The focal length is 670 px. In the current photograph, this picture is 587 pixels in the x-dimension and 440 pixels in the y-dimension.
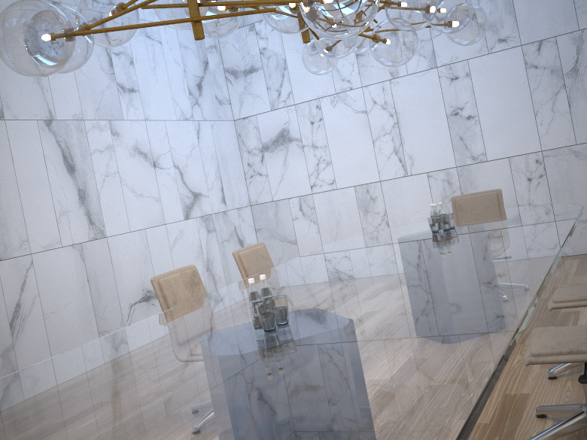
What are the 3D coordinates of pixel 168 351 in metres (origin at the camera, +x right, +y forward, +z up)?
(-0.50, 2.71, -0.53)

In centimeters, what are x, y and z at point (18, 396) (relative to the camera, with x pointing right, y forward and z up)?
(-100, 243, -64)

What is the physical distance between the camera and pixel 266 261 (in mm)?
5477

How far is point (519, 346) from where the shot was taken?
4.72m

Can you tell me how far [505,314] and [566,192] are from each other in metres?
6.00

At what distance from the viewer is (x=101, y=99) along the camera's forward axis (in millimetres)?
7187

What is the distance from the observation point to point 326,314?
285 centimetres

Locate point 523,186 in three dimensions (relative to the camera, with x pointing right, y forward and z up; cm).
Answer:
(271, 792, 39)

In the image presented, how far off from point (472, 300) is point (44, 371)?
5.80 ft

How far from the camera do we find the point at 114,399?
214 cm

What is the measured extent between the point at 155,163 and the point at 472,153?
383cm

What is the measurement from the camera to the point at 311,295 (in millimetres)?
3406

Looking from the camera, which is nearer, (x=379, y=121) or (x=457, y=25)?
(x=457, y=25)

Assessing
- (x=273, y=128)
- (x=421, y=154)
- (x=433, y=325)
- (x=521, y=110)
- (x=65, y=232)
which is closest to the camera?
(x=433, y=325)

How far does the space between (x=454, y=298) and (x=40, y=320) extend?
4.52 m

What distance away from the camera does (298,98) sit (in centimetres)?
906

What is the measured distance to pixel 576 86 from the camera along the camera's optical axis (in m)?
7.52

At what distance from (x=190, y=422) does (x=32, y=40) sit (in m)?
1.43

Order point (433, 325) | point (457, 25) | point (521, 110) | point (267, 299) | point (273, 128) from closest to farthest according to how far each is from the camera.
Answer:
point (433, 325) → point (267, 299) → point (457, 25) → point (521, 110) → point (273, 128)

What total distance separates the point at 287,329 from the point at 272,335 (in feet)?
0.27

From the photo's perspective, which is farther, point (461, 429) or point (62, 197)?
point (62, 197)

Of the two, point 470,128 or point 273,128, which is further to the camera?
point 273,128

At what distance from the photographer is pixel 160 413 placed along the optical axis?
1900 millimetres
